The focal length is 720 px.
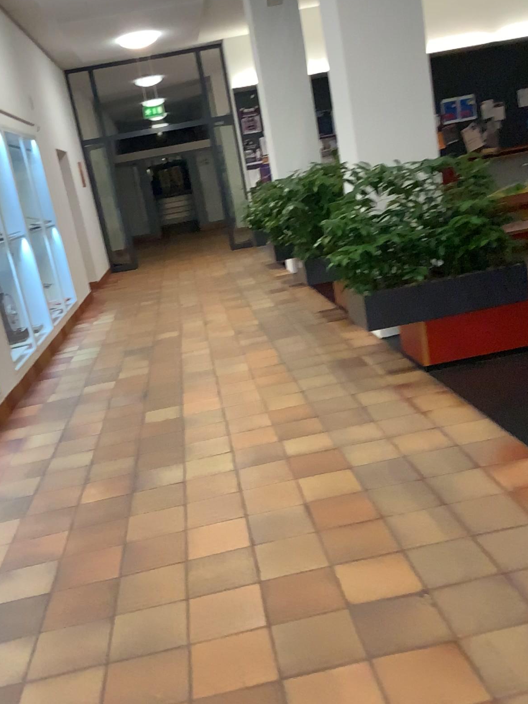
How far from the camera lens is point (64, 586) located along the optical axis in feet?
8.67

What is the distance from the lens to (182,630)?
2.27 metres

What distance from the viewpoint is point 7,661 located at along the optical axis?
2.27 metres

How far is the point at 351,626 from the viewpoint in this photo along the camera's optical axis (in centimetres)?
214

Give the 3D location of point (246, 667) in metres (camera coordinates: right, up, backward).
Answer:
(-0.05, -0.90, -2.05)

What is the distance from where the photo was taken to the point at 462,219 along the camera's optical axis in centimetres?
412

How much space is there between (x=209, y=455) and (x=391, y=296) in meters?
1.44

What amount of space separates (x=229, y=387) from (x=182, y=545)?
6.44ft

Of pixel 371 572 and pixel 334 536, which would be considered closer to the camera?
pixel 371 572

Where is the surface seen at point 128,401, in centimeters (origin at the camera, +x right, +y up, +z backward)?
(-91, -33, -483)

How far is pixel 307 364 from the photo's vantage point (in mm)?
4852

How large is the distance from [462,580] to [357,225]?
97.5 inches

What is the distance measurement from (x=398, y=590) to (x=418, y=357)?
2.26 m

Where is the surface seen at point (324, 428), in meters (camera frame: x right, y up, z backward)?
(0.31, -0.40, -3.73)

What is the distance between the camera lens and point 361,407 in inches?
154

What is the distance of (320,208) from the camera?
4.67m

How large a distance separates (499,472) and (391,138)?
8.33 ft

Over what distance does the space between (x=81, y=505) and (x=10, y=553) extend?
42cm

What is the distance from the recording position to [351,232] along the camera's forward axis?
4.31 meters
